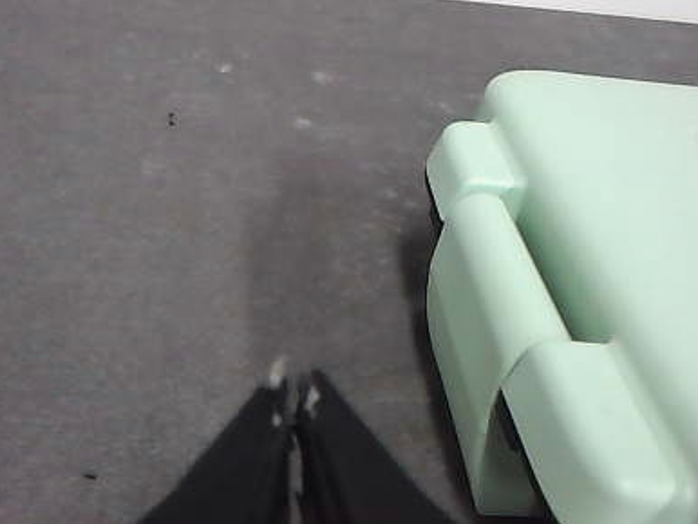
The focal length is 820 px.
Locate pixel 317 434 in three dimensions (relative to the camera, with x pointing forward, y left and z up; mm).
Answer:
(99, 4, -20)

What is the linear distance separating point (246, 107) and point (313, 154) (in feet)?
0.202

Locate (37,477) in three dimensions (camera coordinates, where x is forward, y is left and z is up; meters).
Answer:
(0.247, 0.094, -0.065)

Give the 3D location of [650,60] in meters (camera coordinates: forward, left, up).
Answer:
(0.634, -0.228, 0.154)

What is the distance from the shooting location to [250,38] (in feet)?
1.839

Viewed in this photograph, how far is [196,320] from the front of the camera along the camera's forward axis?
315mm

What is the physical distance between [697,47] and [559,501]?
0.581m

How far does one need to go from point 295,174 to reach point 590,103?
0.504 ft

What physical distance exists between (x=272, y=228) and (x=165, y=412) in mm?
120

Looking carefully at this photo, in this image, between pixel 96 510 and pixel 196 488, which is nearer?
pixel 196 488

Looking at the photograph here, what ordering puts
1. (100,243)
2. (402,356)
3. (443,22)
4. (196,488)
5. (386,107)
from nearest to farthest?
(196,488)
(402,356)
(100,243)
(386,107)
(443,22)

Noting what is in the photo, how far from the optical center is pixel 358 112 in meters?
0.487

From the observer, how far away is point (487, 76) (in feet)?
1.852

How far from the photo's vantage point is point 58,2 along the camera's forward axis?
565 millimetres

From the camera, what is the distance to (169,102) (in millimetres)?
462

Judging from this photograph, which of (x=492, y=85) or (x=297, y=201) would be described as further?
(x=297, y=201)

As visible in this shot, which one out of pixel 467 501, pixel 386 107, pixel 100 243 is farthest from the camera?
pixel 386 107

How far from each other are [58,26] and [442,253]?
0.359 meters

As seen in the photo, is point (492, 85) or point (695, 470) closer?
point (695, 470)

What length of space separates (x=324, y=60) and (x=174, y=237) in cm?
23.5

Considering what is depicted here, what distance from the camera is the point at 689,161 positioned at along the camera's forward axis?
292mm

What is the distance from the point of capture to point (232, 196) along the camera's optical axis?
0.391 m

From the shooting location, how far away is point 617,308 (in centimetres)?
22.5
